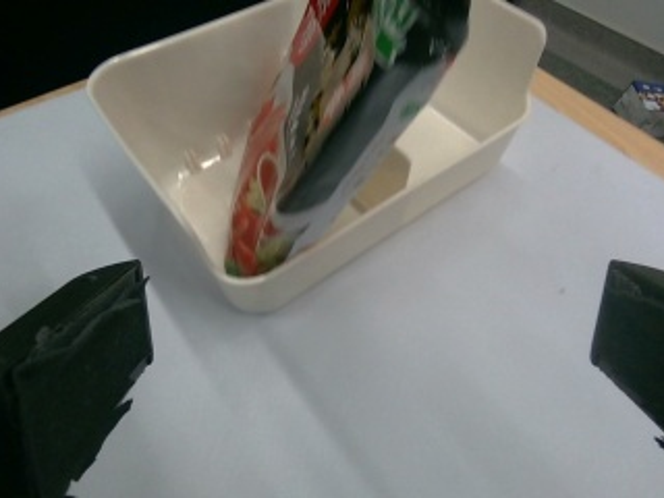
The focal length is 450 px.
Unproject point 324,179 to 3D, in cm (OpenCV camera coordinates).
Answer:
(-0.3, -2.4, 15.6)

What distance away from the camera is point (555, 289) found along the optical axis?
26.8 cm

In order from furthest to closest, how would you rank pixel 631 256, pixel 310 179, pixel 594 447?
pixel 631 256, pixel 594 447, pixel 310 179

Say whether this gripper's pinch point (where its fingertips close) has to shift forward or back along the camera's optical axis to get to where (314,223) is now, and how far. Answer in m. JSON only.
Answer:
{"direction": "forward", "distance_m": 0.076}

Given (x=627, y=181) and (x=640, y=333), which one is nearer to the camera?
(x=640, y=333)

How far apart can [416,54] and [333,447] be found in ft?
0.593

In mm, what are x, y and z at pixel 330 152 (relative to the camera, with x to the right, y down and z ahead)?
(0, -31, 145)

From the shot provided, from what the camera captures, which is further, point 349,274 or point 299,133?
point 349,274

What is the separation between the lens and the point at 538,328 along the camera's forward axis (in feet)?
0.833

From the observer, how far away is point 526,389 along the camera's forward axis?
9.27 inches

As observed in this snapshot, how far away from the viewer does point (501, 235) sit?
0.949ft

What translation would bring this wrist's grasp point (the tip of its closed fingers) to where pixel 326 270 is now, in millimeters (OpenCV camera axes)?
(-12, 6, 146)

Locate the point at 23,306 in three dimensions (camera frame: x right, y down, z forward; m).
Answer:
(-0.179, 0.033, 0.259)

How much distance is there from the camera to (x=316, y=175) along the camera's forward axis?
15.4 centimetres

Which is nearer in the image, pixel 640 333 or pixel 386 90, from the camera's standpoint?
pixel 640 333

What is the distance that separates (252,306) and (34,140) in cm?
23.5

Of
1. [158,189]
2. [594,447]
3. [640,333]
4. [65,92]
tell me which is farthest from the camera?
[65,92]

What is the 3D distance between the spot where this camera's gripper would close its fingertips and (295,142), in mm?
86

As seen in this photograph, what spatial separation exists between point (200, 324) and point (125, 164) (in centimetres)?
14.3

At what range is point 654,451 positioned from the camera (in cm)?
21.9

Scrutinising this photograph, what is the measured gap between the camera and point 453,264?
27.7 cm

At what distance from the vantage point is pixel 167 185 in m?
0.301

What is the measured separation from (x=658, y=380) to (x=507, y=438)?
16.8 centimetres

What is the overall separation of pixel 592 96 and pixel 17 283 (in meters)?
1.574

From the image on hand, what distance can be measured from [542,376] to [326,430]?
118 millimetres

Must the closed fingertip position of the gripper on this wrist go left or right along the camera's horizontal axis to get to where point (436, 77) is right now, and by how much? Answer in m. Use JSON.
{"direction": "right", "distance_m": 0.021}

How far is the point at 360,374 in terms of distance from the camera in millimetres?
240
